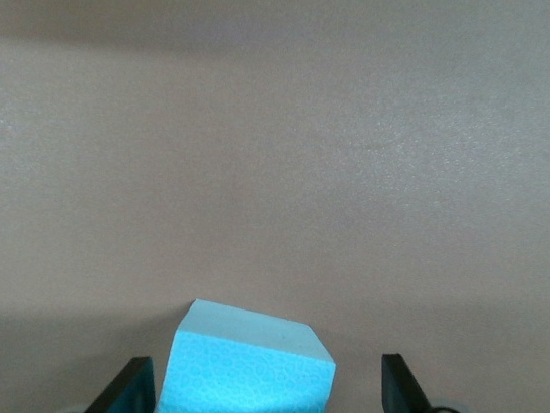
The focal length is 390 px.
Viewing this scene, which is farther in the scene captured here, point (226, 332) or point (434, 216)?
point (434, 216)

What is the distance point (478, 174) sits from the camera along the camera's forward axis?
0.210 meters

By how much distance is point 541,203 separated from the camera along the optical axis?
0.211 metres

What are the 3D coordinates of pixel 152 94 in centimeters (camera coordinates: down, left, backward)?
(-5.6, 6.2, -20.0)

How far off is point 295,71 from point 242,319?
0.128 meters

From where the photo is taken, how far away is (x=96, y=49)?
0.199 metres

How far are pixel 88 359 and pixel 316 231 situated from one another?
0.423 feet

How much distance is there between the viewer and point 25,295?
7.53 inches

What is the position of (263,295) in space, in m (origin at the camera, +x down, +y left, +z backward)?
(0.046, 0.006, -0.198)

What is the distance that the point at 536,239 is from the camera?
0.688 ft

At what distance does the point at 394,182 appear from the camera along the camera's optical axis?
20.6 cm

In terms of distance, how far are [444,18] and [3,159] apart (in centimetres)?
24.0

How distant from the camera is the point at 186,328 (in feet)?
0.452

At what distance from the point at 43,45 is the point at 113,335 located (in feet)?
0.479

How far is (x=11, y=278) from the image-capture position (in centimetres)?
19.1

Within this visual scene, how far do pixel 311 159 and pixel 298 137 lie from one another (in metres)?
0.013

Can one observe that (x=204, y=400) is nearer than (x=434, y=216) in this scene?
Yes

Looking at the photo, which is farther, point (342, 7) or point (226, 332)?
point (342, 7)

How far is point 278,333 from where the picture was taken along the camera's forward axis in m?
0.163

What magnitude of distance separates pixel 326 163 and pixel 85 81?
12.7 centimetres

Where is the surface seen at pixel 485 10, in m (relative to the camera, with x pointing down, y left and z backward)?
(-0.111, -0.119, -0.216)

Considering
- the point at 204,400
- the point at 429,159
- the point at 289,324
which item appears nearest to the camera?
the point at 204,400

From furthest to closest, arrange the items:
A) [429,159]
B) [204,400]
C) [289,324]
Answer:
[429,159] > [289,324] > [204,400]
